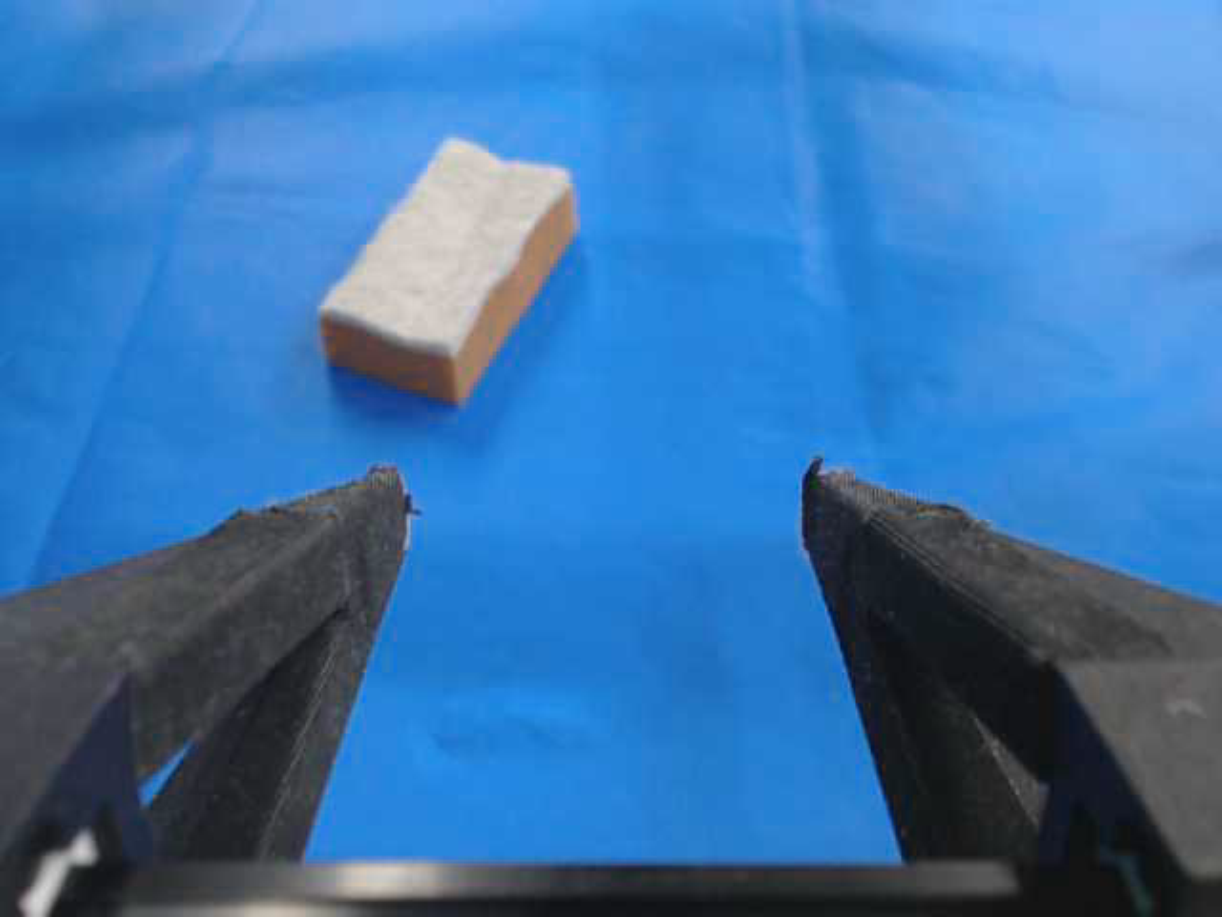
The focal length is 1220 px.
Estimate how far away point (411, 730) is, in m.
0.355
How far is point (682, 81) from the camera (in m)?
0.566
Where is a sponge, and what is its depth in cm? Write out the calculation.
Pixel: (451, 268)
Edge pixels: (382, 222), (520, 314)
Size in pixels = sqrt((520 - 382)^2 + (314 - 222)^2) = 166 px
True size ≈ 6.1 cm
Distance from the camera = focal length * true size / size in pixels = 1220 * 6.1 / 166 = 44.8 cm
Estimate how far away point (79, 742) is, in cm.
8.9
